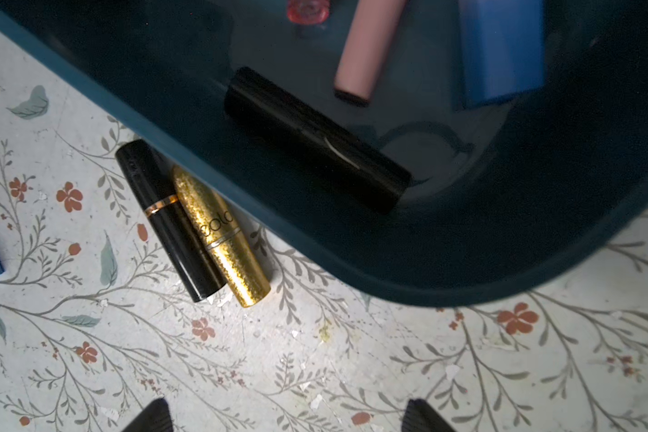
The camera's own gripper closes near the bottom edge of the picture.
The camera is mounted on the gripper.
**Question:** How should the TCP move vertically in its camera image, up or down, to point straight at the slim gold tube?
**Answer:** To point right at the slim gold tube, the image-frame shift for the gripper is up.

**Question:** How far forward is the slim gold tube, measured from the fingertips along where the gripper points?
**Answer:** The fingertips would come level with the slim gold tube after a forward move of 7.0 cm.

**Question:** To line the hand up with the dark teal plastic storage box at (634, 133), how far left or right, and how far up or down?
**Answer:** To line the gripper up with the dark teal plastic storage box, it should move 8.9 cm to the right and 7.6 cm up.

**Question:** lateral delta fingertips to the slim gold tube
**Answer:** The sideways correction needed to align the end effector with the slim gold tube is 3.8 cm to the left.

